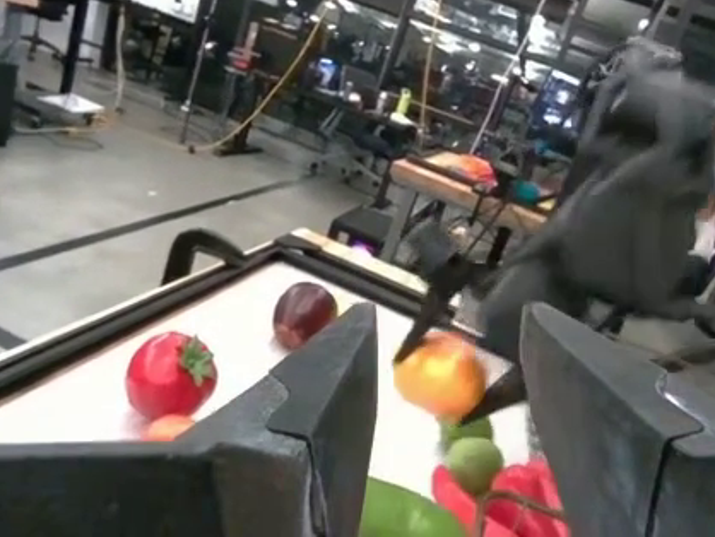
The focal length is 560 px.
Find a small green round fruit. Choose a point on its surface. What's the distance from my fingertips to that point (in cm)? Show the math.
Where the fingertips would meet: pixel (450, 331), depth ≈ 11.0 cm
Small green round fruit: pixel (474, 459), depth ≈ 47.7 cm
Ahead = object depth - fingertip depth = 47.7 - 11.0 = 36.7 cm
Right of the fingertips ≈ 5.5 cm
Down from the fingertips ≈ 17.5 cm
Straight-line distance = sqrt(ahead^2 + right^2 + down^2) = sqrt(36.7^2 + 5.5^2 + 17.5^2) = 41.0 cm
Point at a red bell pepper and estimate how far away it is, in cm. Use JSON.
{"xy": [452, 491], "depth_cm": 45.0}
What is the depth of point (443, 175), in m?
2.145
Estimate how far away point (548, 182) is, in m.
2.251
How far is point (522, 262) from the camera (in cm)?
37.7
